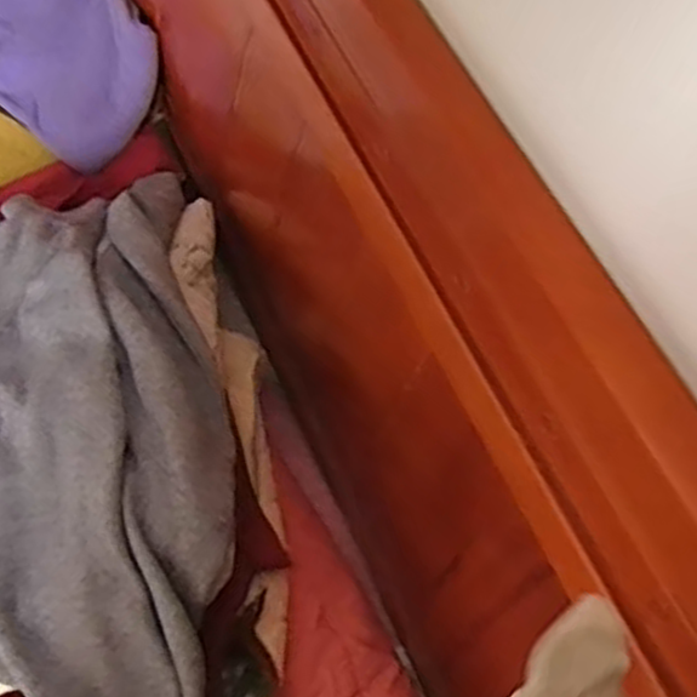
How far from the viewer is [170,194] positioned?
98.4cm

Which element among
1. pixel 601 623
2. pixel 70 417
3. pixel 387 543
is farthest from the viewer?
pixel 387 543

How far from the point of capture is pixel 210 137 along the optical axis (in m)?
0.98

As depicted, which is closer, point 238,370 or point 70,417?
point 70,417

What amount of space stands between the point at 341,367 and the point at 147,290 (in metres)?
0.19

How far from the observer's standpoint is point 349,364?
83.4 cm

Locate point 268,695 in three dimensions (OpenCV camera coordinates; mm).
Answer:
(-64, 278, 749)

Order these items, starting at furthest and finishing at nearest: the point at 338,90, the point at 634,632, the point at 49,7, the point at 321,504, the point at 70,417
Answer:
the point at 49,7, the point at 321,504, the point at 70,417, the point at 338,90, the point at 634,632

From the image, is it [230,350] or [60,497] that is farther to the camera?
[230,350]

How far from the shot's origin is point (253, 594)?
756mm

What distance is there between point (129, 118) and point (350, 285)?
447mm

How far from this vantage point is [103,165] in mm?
1076

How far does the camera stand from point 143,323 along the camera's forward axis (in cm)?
80.9

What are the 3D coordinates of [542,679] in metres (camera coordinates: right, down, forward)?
(0.077, 0.131, 0.373)

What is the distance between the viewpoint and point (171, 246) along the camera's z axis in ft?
3.00

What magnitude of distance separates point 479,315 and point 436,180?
0.304 ft

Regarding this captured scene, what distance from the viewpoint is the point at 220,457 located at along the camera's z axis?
753 millimetres

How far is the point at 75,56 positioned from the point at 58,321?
1.391ft

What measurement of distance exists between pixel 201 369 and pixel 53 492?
6.74 inches

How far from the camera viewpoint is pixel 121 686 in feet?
2.25

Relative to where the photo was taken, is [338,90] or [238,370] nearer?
[338,90]

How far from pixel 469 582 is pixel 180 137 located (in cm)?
64.4

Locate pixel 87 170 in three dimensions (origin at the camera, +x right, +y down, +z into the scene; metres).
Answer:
(-0.305, -0.208, 1.079)
